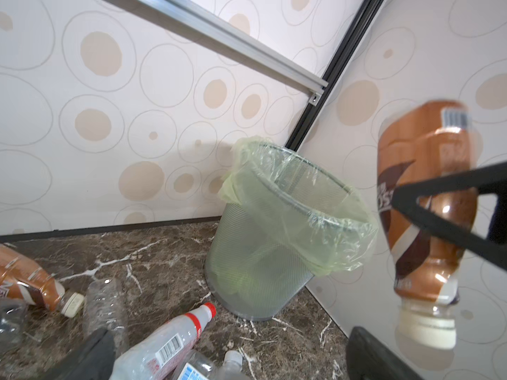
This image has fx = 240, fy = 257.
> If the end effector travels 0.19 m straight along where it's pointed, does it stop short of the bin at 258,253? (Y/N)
Y.
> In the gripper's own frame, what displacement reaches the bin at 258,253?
Right: 0.057 m / down: 0.168 m / forward: 0.282 m.
